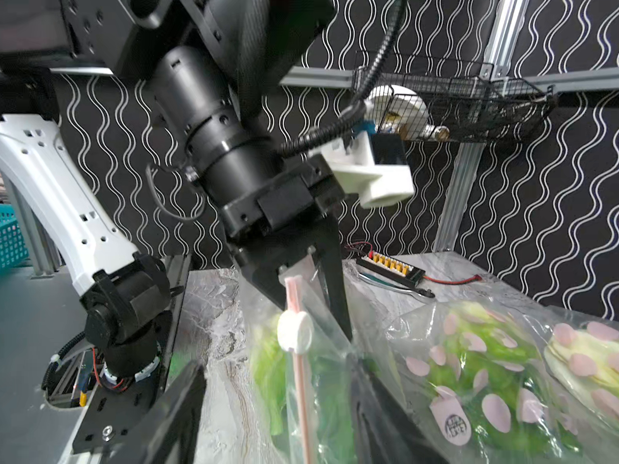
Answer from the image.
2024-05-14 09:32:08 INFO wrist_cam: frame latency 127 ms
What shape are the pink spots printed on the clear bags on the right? Round or oval dots
In three-dimensional space, how far apart are the white slider located at x=293, y=331 and the spot at x=491, y=258? Roughly 76.0 centimeters
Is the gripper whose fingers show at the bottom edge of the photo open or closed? Open
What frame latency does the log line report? 127 ms
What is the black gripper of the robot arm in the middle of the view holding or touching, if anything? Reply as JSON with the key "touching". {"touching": "clear plastic zip bag with green contents"}
